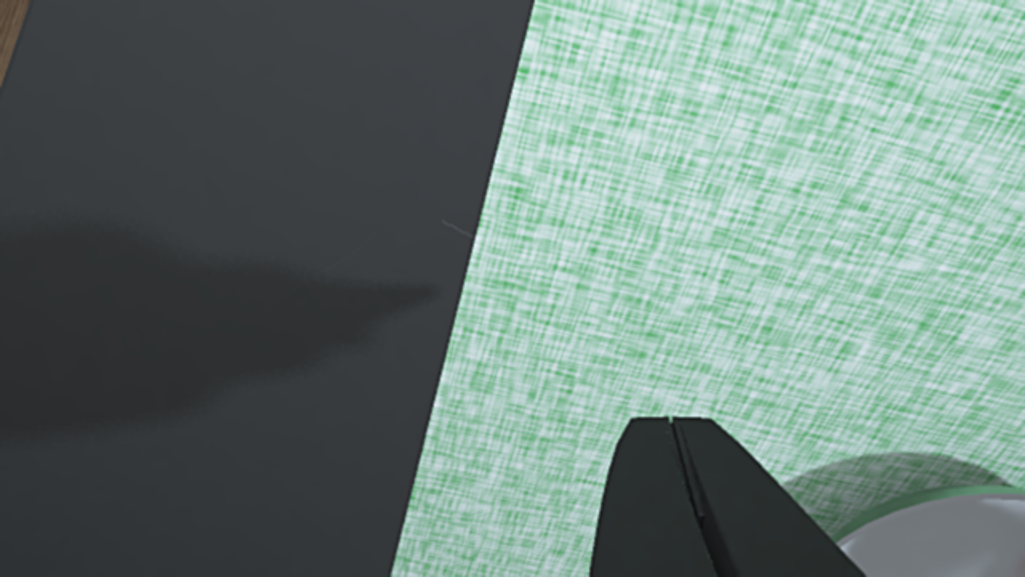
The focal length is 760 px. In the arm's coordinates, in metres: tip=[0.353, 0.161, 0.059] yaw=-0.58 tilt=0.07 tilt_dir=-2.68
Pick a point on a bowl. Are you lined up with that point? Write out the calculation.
Bowl: pixel (940, 534)
Where the gripper would land: (638, 248)
Offset right in the image ≈ 0.130 m
Offset up in the image ≈ -0.125 m
Image right, in the arm's axes = (cos(yaw), sin(yaw)) = (cos(-0.58), sin(-0.58)) = (0.836, -0.548)
Image up, in the arm's axes = (-sin(yaw), cos(yaw)) = (0.548, 0.836)
Move = offset right × image right + offset up × image up = 0.130 × (0.836, -0.548) + (-0.125) × (0.548, 0.836) = (0.040, -0.176) m
New position = tip + move = (0.353, 0.161) + (0.040, -0.176) = (0.393, -0.015) m
Distance to move = √(0.040² + (-0.176)²) = 0.180 m
Lined up (within 0.02 m)? 0.180 ≥ 0.02, so no
